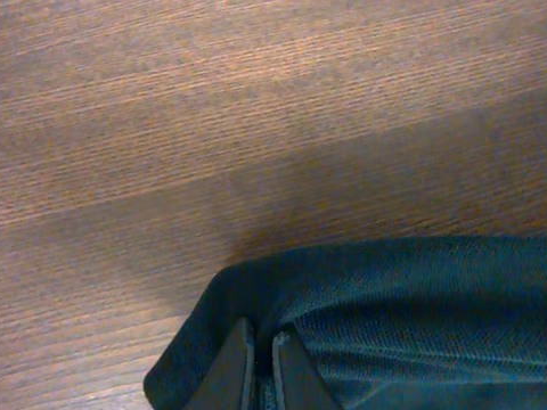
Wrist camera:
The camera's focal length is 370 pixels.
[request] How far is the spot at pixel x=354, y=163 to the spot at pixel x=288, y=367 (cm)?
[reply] 15.7cm.
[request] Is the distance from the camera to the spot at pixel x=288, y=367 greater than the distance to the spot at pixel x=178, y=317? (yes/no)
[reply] No.
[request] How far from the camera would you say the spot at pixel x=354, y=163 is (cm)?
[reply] 20.9cm.
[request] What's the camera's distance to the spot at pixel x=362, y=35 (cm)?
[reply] 21.1cm.
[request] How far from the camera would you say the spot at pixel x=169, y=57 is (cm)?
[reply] 20.3cm.
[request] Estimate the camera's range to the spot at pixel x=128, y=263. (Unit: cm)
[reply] 19.9cm.
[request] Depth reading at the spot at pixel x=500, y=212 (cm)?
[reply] 21.5cm.
